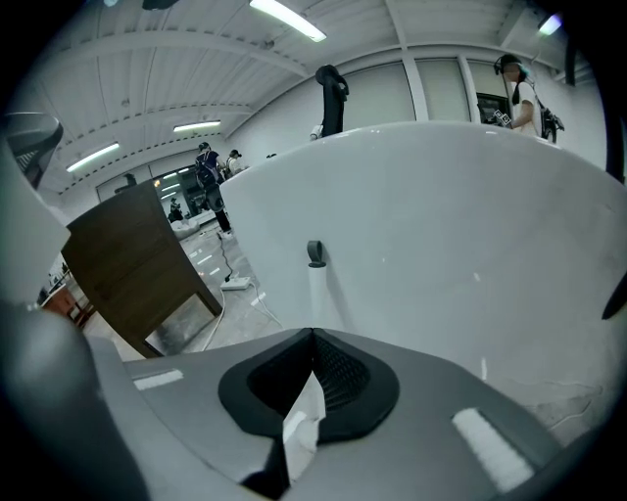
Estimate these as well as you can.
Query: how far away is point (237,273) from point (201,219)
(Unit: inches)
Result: Just about 174.6 in.
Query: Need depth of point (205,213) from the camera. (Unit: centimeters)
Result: It's 413.6 cm away.
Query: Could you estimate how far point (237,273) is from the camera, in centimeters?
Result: 104.3 cm, roughly.
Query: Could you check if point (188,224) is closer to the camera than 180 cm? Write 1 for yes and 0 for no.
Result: 0
